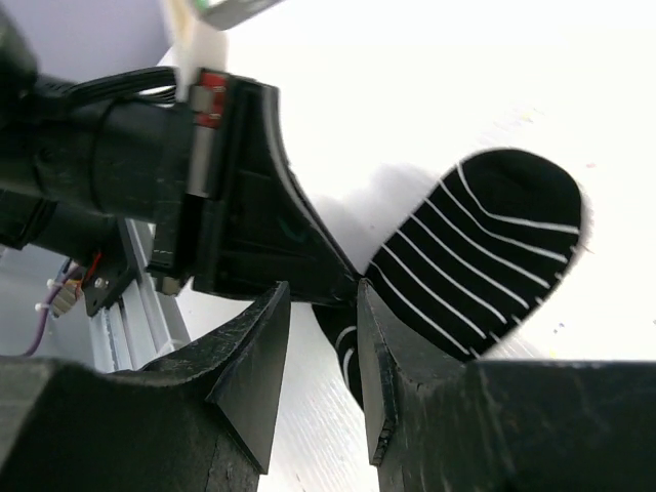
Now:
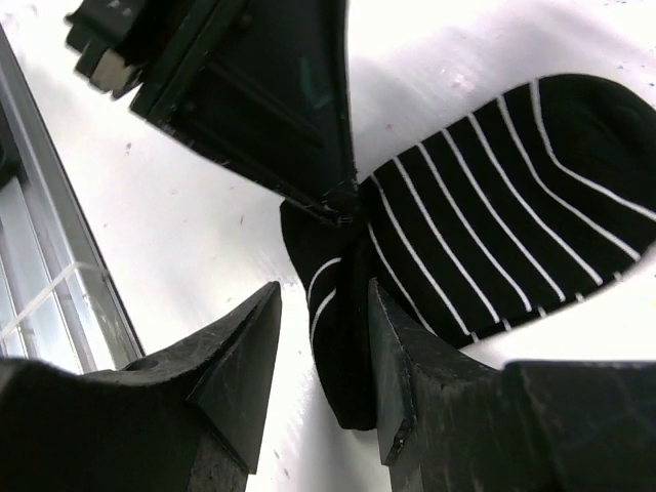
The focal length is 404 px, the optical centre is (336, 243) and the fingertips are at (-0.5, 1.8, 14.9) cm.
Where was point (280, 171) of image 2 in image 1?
[295, 287]
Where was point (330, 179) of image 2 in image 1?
[330, 280]
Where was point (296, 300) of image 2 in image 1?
[334, 365]
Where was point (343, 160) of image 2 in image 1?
[335, 264]
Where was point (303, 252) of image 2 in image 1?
[333, 330]
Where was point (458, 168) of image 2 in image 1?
[428, 237]
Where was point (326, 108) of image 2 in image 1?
[306, 239]
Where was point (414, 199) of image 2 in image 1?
[403, 268]
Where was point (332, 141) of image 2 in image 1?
[321, 257]
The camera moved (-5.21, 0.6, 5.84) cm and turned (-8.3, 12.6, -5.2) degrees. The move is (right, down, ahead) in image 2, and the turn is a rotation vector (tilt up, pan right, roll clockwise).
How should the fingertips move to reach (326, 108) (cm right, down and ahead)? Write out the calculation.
In image 1: (306, 239)
Lens distortion: small
With the camera's turn undone = (306, 239) rotated by (8.3, -12.6, 5.2) degrees = (216, 171)
Shift in x = 216 − 326 = -110 px
Pixels from centre = 216 − 336 = -120 px
Depth = (focal length × move right − pixels from centre × move ahead) ÷ shift = (404 × (-5.21) − (-120) × 5.84) ÷ (-110) = (-2104.84 − (-700.8)) ÷ (-110) = -1404.04 ÷ (-110) = 12.8 cm
Right of the camera = (x − centre x) × depth ÷ focal length = (326 − 336) × 12.8 ÷ 404 = -0.3 cm
Down from the camera = (y − centre y) × depth ÷ focal length = (108 − 243) × 12.8 ÷ 404 = -4.3 cm
Offset = (right, down, depth) − fingertips = (-0.3, -4.3, 12.8) − (-0.5, 1.8, 14.9) = (0.2, -6.1, -2.1) cm
If I closed now, would that point be between the fingertips? no
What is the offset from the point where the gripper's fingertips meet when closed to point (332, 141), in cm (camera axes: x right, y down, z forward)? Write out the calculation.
In image 1: (321, 257)
Lens distortion: small
With the camera's turn undone = (321, 257) rotated by (8.3, -12.6, 5.2) degrees = (231, 192)
Shift in x = 231 − 332 = -101 px
Pixels from centre = 231 − 336 = -105 px
Depth = (focal length × move right − pixels from centre × move ahead) ÷ shift = (404 × (-5.21) − (-105) × 5.84) ÷ (-101) = (-2104.84 − (-613.2)) ÷ (-101) = -1491.64 ÷ (-101) = 14.8 cm
Right of the camera = (x − centre x) × depth ÷ focal length = (332 − 336) × 14.8 ÷ 404 = -0.1 cm
Down from the camera = (y − centre y) × depth ÷ focal length = (141 − 243) × 14.8 ÷ 404 = -3.7 cm
Offset = (right, down, depth) − fingertips = (-0.1, -3.7, 14.8) − (-0.5, 1.8, 14.9) = (0.4, -5.5, -0.1) cm
If I closed now, would that point be between the fingertips? no
